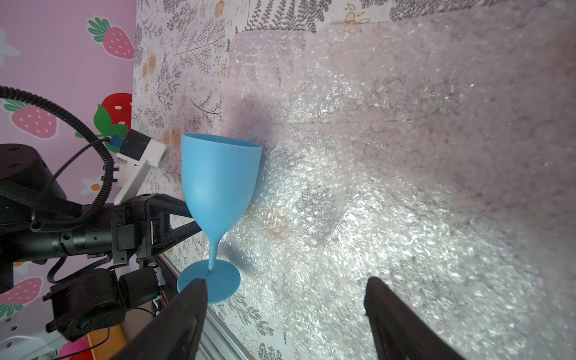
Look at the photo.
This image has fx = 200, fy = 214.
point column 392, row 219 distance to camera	16.6 centimetres
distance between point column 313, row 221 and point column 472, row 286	12.5 centimetres
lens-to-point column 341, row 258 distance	19.3 centimetres
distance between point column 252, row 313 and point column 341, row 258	15.8 centimetres
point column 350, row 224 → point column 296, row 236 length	6.3 centimetres
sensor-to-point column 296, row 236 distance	22.3 centimetres
